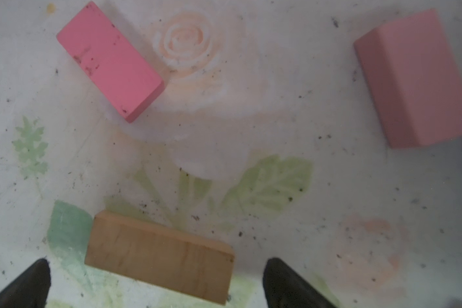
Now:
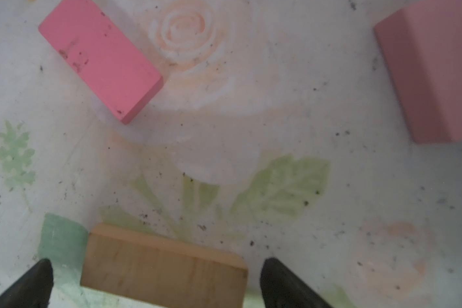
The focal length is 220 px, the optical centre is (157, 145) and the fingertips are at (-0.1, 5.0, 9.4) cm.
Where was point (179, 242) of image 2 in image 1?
[174, 230]
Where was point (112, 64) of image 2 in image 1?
[120, 69]
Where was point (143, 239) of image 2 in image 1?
[141, 225]
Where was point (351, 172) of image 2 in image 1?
[332, 172]
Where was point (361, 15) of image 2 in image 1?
[343, 32]
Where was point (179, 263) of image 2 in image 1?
[173, 247]
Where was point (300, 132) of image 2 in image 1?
[286, 135]
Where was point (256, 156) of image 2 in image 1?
[246, 155]
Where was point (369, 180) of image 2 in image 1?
[349, 180]
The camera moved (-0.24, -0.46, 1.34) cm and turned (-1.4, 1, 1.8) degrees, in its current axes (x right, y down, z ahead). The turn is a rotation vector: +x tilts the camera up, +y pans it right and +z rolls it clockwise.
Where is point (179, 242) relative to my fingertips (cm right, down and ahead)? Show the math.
In image 1: (174, 230)
Lens distortion: small
With the camera's turn undone = (174, 230) rotated by (1.4, -1, -1.8) degrees = (173, 223)
Disparity in y = 223 - 242 = -19 px
Pixels from centre = 223 - 145 = 78 px
Depth = (focal length * move down - pixels from centre * move ahead) / disparity = (220 * (-0.46) - 78 * 1.34) / (-19) = (-101.2 - 104.52) / (-19) = -205.72 / (-19) = 10.8 cm
Right of the camera ≈ 1.0 cm
Down from the camera ≈ 4.5 cm
Offset = (right, down, depth) - fingertips = (1.0, 4.5, 10.8) - (-0.1, 5.0, 9.4) = (1.1, -0.5, 1.4) cm
Would closing now pinch that exact spot? maybe
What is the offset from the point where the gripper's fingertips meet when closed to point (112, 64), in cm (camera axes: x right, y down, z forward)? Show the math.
In image 1: (120, 69)
Lens distortion: small
With the camera's turn undone = (120, 69) rotated by (1.4, -1, -1.8) degrees = (113, 64)
Disparity in x = 113 - 112 = 1 px, too small to triangulate
Estimated depth ≈ 10.4 cm
Right of the camera ≈ -2.1 cm
Down from the camera ≈ -3.6 cm
Offset = (right, down, depth) - fingertips = (-2.1, -3.6, 10.4) - (-0.1, 5.0, 9.4) = (-2.0, -8.6, 1.0) cm
Would closing now pinch that exact spot? no
